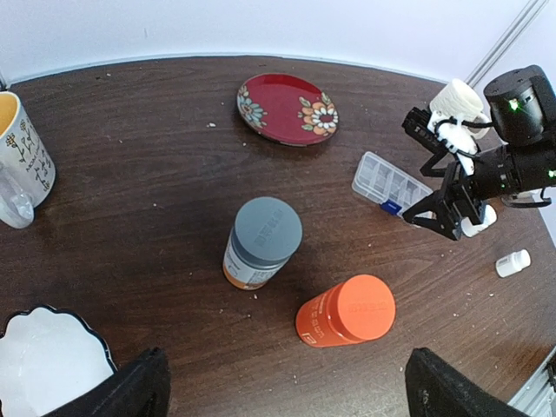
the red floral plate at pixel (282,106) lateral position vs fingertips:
1 centimeter left.
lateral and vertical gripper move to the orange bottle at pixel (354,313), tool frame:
Go 5 centimeters right and 6 centimeters down.
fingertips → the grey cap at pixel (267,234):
13 centimeters.
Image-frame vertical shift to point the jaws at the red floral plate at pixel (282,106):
Up.
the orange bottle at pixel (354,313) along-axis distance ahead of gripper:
9 centimeters.
